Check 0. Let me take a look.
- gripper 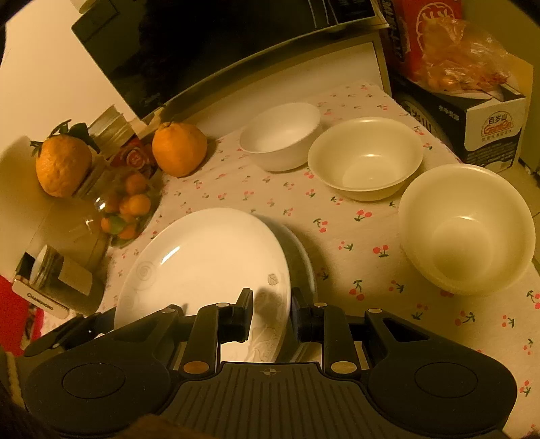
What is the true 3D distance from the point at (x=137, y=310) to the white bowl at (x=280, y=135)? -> 11.3 inches
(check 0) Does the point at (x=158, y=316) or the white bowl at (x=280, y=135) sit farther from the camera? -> The white bowl at (x=280, y=135)
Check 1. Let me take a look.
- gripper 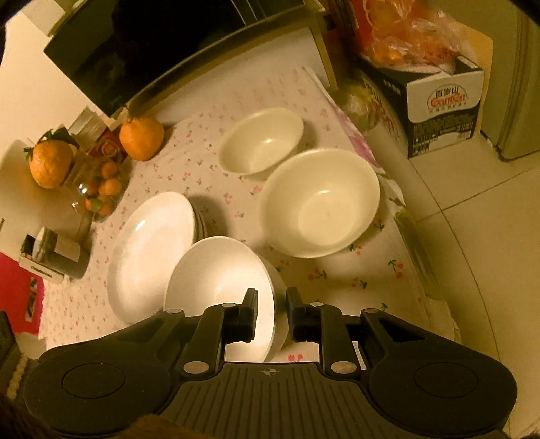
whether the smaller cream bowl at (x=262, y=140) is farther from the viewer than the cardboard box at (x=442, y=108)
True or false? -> False
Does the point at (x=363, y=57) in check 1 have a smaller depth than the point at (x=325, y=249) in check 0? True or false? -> False
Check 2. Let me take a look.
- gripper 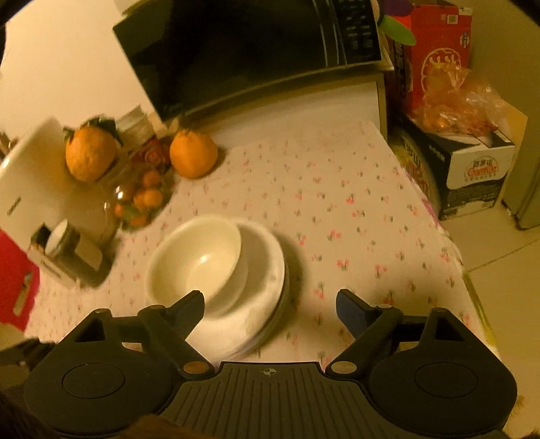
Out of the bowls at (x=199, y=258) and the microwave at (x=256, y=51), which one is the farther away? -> The microwave
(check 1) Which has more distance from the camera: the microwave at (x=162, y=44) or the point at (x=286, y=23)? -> The point at (x=286, y=23)
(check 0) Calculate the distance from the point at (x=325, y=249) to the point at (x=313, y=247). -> 0.5 inches
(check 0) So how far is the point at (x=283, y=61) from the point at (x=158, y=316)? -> 17.3 inches
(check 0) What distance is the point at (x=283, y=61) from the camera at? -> 14.4 inches
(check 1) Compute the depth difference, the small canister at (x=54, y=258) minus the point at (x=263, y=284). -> 7.0 inches
